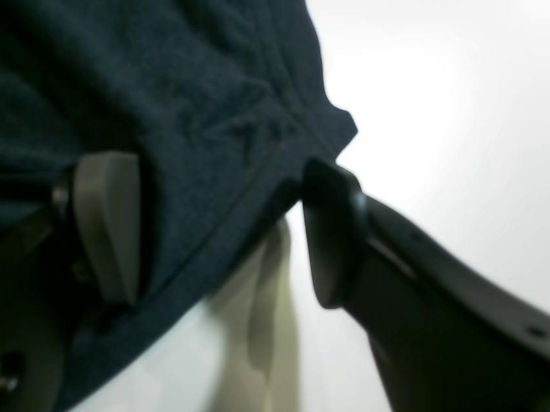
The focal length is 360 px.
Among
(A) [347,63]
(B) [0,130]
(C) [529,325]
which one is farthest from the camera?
(A) [347,63]

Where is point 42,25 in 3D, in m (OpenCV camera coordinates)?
(-0.074, -0.058, 0.104)

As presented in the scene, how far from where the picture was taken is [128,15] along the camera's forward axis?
0.387 ft

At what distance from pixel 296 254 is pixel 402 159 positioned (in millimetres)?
56

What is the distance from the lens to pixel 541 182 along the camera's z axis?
0.161 m

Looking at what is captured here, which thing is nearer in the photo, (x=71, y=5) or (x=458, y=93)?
(x=71, y=5)

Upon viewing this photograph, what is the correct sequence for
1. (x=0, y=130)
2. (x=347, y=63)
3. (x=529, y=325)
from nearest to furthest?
(x=529, y=325) → (x=0, y=130) → (x=347, y=63)

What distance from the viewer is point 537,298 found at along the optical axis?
0.148 metres

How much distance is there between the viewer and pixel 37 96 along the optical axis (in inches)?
4.15

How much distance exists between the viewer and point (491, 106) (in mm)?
162

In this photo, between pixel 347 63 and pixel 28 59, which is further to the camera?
pixel 347 63

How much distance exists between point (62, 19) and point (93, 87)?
0.081 ft

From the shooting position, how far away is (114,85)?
10.8 centimetres

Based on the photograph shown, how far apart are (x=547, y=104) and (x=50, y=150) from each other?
0.658 feet

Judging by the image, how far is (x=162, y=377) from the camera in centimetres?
10.8

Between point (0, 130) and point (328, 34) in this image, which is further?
point (328, 34)

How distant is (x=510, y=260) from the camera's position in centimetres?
14.8

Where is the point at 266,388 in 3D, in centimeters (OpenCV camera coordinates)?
(-0.3, 6.1, 11.8)

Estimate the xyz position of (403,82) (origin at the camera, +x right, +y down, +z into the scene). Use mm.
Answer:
(50, -49, 151)

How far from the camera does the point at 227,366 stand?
4.54 inches

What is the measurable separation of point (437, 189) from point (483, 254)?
0.029 meters

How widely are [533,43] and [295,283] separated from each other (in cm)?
15.6

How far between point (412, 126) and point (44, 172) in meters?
0.134
